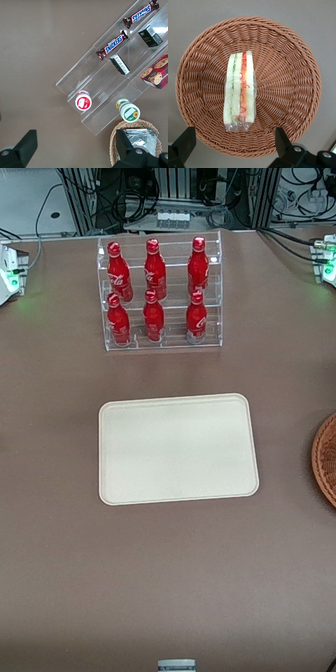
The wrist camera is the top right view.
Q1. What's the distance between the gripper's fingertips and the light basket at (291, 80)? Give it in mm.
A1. 194 mm

